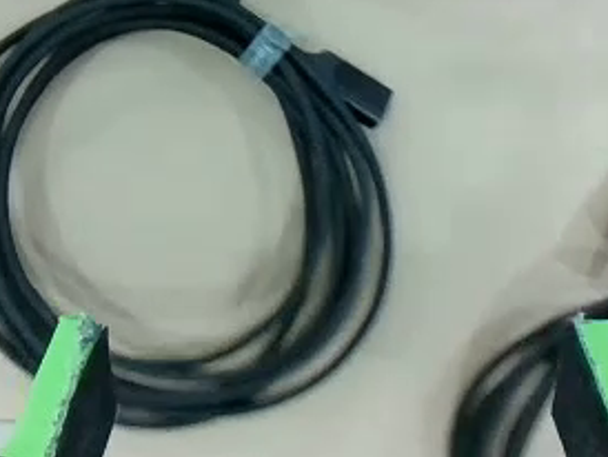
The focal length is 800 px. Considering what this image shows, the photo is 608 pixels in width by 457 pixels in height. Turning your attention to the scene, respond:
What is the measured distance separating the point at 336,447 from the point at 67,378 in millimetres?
190

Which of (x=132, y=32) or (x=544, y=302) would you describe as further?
(x=544, y=302)

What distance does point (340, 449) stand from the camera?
0.29 m

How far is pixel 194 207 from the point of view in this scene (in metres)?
0.28

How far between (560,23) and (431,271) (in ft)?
0.38

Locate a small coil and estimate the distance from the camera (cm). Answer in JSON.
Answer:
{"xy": [478, 451], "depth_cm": 28.9}

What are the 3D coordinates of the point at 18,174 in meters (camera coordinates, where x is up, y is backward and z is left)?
(0.018, -0.270, 0.101)

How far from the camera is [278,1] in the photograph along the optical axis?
0.29m

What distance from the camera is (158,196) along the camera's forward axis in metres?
0.28

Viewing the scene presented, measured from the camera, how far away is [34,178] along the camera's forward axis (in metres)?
0.27

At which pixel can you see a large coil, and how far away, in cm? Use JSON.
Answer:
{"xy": [163, 189], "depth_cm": 27.9}

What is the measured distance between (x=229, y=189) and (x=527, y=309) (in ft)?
0.41

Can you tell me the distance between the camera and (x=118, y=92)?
10.88 inches

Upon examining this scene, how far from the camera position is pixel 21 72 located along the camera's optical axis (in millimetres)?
256

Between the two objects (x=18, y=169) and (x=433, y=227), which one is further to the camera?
(x=433, y=227)

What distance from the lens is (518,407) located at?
30.1 centimetres

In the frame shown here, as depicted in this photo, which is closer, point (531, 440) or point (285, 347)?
point (285, 347)

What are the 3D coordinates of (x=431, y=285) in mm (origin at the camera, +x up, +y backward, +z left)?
(-22, -297, -48)

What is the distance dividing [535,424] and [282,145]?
14.3 cm
